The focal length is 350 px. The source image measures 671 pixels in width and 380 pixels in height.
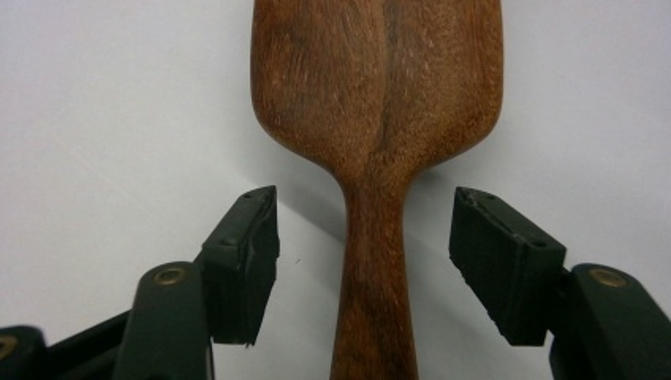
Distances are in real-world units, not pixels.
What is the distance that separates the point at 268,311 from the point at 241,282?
62mm

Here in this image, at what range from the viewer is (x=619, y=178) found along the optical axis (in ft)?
0.43

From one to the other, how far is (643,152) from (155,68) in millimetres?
202

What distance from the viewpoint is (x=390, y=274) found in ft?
0.32

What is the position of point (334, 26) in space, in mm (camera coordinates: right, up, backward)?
(0, 49, -102)

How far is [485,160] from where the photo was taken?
13.3 cm

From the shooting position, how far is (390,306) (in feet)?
0.31

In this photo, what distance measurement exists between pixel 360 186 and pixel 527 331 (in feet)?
0.17

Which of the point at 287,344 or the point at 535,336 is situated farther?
the point at 287,344

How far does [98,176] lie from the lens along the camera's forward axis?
13.6cm

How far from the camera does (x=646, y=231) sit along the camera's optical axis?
124 millimetres

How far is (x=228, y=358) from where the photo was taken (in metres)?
0.12

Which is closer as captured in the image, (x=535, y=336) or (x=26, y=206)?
(x=535, y=336)

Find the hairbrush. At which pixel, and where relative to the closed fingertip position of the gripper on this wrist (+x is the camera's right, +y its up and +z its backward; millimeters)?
(379, 119), offset (4, 27, 12)

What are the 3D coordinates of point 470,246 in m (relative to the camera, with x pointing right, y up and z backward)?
(0.034, -0.014, -0.087)

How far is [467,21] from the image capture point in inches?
4.09

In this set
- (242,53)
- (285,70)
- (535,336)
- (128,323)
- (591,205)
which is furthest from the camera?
(242,53)

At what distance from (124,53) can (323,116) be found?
11.0 cm
